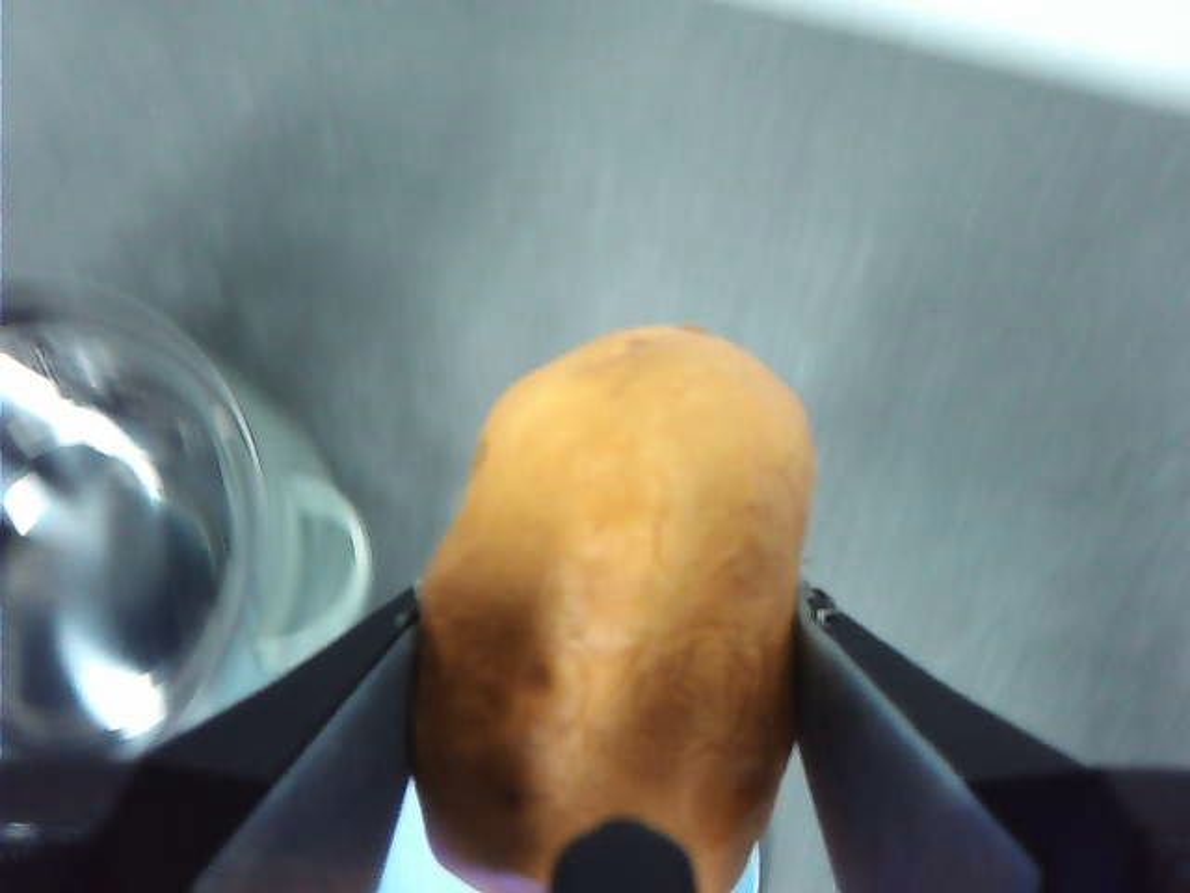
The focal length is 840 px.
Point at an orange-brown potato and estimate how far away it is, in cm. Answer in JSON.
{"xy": [614, 596], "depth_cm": 9.4}
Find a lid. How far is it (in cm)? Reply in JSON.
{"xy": [112, 540], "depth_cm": 37.2}
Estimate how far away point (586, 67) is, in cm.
55.2
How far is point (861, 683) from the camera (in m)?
0.099
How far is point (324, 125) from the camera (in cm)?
53.8
